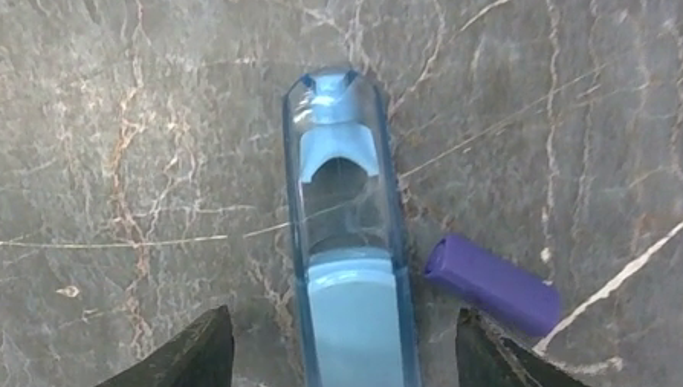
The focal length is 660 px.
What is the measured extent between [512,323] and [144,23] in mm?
103

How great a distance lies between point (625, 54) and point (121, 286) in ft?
0.406

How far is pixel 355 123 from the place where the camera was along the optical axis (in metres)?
0.136

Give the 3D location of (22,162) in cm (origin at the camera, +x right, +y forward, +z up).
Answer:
(-7.0, 14.7, 0.7)

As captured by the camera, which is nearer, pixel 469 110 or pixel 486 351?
pixel 486 351

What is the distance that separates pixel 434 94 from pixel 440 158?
0.014 m

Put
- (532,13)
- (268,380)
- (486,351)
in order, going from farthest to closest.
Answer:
(268,380), (532,13), (486,351)

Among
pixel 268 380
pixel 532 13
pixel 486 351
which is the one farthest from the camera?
pixel 268 380

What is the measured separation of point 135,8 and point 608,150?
0.106 meters

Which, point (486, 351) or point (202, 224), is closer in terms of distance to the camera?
point (486, 351)

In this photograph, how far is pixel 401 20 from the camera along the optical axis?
0.459ft

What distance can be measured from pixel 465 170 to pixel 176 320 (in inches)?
2.99

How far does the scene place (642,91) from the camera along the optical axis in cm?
14.3

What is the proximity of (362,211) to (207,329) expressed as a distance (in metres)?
0.040

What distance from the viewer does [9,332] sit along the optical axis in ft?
0.515

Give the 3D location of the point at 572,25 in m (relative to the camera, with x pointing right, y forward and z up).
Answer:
(0.048, 0.140, 0.035)

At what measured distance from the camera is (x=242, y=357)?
0.519 feet

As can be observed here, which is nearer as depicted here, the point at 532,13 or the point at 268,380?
the point at 532,13

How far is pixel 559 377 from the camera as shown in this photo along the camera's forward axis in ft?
0.335

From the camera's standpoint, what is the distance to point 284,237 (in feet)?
0.496

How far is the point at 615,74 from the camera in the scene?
14.2 cm

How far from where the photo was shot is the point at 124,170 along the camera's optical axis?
14.8cm

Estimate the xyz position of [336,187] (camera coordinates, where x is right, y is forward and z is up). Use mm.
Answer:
(-1, 137, 1)
